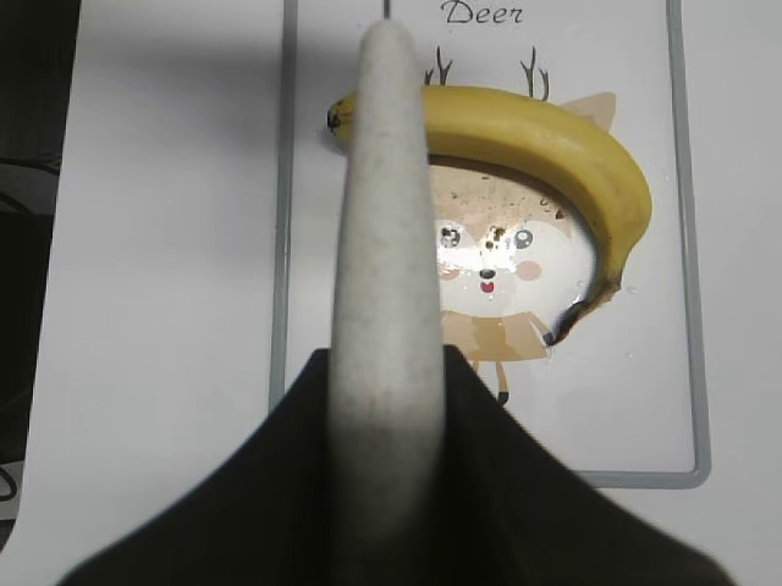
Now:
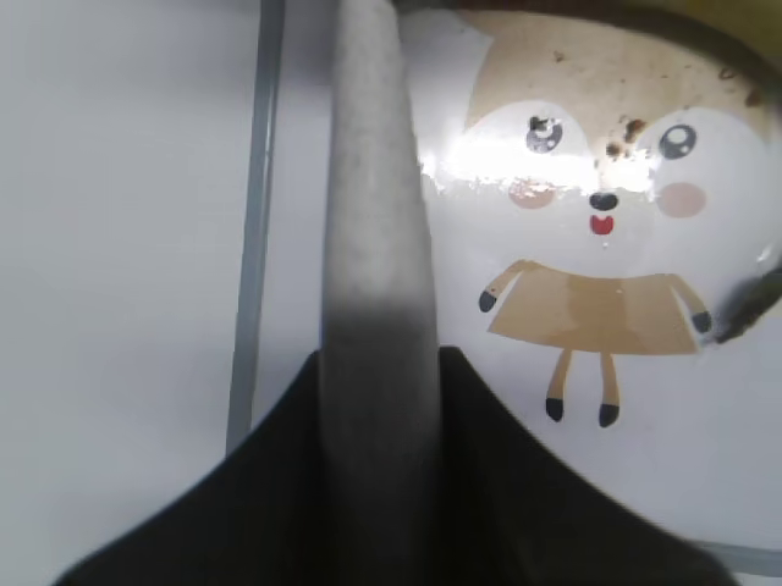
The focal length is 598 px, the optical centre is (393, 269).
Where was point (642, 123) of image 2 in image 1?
[503, 230]
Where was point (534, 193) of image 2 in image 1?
[448, 271]
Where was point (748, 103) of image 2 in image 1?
[557, 216]
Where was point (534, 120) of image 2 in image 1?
[444, 230]
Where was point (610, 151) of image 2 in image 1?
[487, 246]
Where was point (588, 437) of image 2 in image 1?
hidden
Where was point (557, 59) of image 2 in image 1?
[453, 196]
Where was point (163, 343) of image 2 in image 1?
[215, 384]
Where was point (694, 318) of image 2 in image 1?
[543, 336]
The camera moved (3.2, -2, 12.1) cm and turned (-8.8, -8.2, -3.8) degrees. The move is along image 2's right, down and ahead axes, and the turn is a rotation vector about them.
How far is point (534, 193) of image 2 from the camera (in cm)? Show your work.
Same point in image 1: (448, 271)
Lens distortion: small
With the camera's turn undone = (448, 271) rotated by (8.8, 8.2, 3.8) degrees = (540, 184)
Parallax in y = 184 - 193 = -9 px, too small to triangulate
Depth ≈ 18.6 cm
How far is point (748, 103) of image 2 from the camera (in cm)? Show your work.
Same point in image 1: (557, 216)
Lens distortion: small
With the camera's turn undone = (557, 216) rotated by (8.8, 8.2, 3.8) degrees = (666, 131)
Parallax in x = 666 - 748 = -82 px
Pixels from centre = 666 - 393 = 273 px
Depth = (focal length × move right - pixels from centre × move ahead) / parallax = (598 × 3.2 - 273 × 12.1) / (-82) = (1913.6 - 3303.3) / (-82) = -1389.7 / (-82) = 16.9 cm
